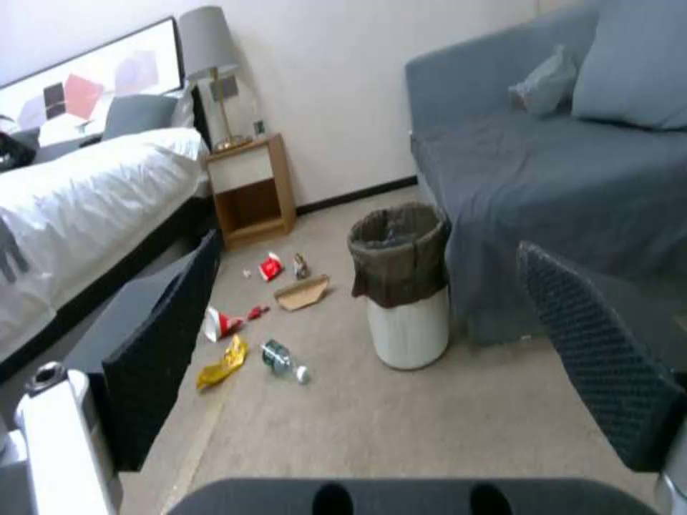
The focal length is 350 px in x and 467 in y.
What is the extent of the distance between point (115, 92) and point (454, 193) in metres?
2.136

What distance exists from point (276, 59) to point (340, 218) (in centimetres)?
80.2

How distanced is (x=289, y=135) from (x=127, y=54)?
1012 mm

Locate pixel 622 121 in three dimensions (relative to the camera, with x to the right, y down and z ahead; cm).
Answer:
(76.8, -27.8, 95.3)

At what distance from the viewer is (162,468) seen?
0.802m

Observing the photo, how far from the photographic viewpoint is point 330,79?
206.1 cm

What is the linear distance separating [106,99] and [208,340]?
1.571m

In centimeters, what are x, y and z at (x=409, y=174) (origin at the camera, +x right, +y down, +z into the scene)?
(41.1, -38.5, 222.1)

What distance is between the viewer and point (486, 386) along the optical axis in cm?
74.6

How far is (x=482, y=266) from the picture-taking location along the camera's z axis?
74.6 cm

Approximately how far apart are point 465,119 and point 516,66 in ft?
1.361

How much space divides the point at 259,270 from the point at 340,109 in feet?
3.077

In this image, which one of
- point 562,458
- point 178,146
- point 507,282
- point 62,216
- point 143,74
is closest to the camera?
point 562,458

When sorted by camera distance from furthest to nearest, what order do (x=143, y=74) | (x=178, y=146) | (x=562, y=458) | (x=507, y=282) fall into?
(x=143, y=74) > (x=178, y=146) > (x=507, y=282) > (x=562, y=458)

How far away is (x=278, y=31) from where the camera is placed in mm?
2007

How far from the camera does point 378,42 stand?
1.993m

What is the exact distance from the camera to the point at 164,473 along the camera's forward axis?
0.788 meters

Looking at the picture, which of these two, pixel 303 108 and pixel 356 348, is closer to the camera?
pixel 356 348

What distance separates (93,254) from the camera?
45.88 inches

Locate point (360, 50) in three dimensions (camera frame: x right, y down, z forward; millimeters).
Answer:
(88, -890, 2010)

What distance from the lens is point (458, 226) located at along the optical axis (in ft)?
2.463

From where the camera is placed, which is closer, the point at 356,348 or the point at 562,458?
the point at 562,458

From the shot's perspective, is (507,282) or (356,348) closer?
(507,282)
